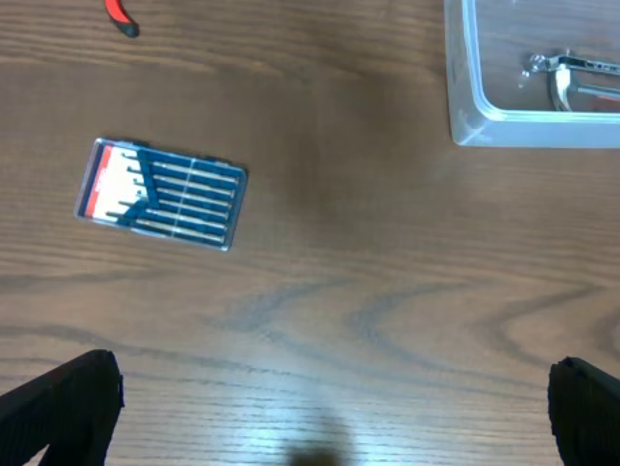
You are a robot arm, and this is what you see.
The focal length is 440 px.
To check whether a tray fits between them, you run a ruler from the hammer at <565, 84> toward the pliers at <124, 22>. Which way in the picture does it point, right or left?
left
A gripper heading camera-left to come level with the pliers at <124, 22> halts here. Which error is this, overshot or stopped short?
stopped short
